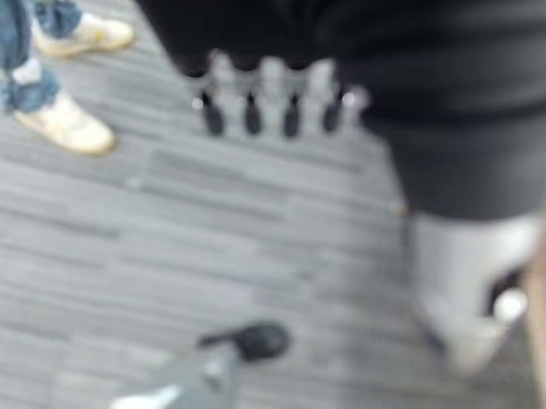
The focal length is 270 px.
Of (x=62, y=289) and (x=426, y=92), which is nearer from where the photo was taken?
(x=426, y=92)

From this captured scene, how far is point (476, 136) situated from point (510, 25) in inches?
1.37

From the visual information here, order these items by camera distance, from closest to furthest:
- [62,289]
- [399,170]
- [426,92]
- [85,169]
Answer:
[426,92] < [399,170] < [62,289] < [85,169]

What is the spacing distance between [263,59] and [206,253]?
537 mm

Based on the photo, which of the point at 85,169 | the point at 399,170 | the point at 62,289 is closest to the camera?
the point at 399,170

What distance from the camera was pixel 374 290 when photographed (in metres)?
0.593

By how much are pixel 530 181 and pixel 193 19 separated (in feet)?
0.438

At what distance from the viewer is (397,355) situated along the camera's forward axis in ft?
1.788

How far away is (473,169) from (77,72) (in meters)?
0.996

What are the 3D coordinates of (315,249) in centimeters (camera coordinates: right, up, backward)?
(8.4, -6.8, -61.6)

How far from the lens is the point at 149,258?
0.564m

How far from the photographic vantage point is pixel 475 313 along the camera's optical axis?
16.1 cm

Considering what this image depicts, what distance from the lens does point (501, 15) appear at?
0.232ft

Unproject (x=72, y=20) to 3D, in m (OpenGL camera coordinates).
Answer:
(-0.553, 0.537, -0.709)

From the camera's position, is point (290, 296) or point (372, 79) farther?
point (290, 296)

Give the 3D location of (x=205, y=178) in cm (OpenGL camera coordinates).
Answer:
(-18.2, 10.2, -66.0)

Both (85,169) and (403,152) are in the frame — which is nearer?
(403,152)

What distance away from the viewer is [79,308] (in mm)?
513

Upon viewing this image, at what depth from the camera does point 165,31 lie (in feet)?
0.266

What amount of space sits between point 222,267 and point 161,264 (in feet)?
0.410

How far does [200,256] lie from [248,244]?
10.6 cm

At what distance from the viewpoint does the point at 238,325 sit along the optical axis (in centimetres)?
53.5

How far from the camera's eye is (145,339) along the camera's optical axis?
50.5 centimetres
